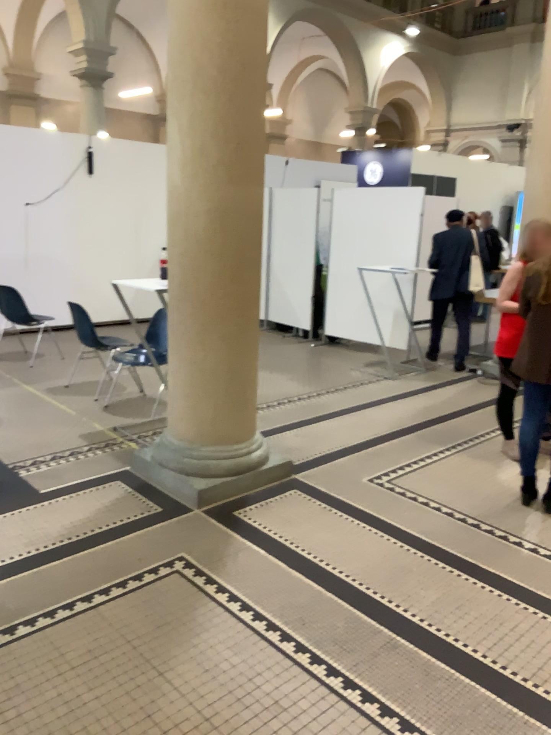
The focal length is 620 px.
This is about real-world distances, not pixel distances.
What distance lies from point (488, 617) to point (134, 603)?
1455mm

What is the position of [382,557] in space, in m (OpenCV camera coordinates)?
(0.50, 0.92, 2.96)

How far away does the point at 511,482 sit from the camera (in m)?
3.88

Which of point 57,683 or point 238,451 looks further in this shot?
point 238,451

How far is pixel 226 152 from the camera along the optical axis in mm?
3170

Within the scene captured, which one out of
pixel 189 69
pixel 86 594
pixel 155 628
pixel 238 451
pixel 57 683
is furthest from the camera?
pixel 238 451

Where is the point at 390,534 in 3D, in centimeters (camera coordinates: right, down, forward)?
(59, 87, 318)

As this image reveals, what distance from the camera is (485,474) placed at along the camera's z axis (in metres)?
3.98

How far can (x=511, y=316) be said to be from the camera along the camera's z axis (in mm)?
3928

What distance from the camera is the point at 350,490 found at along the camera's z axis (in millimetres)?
3658

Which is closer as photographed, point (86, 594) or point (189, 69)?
point (86, 594)

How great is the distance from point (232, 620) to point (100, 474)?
1.59 metres

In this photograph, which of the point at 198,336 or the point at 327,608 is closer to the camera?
the point at 327,608

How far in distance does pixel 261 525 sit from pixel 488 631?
3.99ft

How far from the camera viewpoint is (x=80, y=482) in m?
3.60

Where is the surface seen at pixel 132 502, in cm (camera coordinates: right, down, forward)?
(-79, 75, 338)

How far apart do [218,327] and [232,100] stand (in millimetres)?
1166

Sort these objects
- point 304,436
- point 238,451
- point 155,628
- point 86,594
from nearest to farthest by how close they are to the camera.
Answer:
point 155,628 → point 86,594 → point 238,451 → point 304,436

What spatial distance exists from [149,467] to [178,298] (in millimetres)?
1013

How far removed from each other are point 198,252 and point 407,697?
7.42 ft

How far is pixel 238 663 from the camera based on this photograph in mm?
2225

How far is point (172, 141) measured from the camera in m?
3.16

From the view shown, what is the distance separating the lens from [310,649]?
230 centimetres
